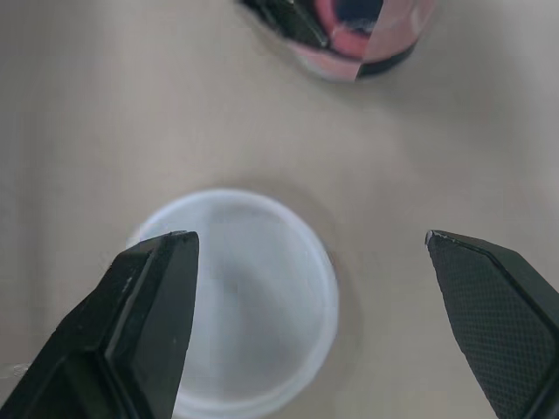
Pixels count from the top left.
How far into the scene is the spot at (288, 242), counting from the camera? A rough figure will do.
About 121 mm from the camera.

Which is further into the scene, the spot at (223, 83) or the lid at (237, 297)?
That's the spot at (223, 83).

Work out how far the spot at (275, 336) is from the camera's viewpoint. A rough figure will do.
Close to 110 mm.

